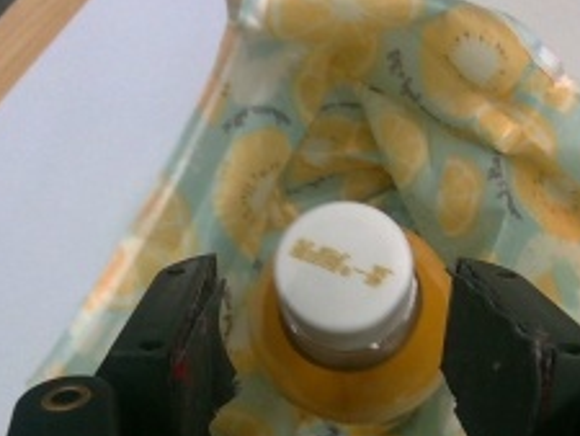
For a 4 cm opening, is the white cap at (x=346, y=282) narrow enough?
yes
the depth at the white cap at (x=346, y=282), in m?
0.116 m
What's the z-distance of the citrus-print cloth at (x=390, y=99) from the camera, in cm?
23.2 cm
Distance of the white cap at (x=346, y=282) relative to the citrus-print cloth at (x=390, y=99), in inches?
5.6 in
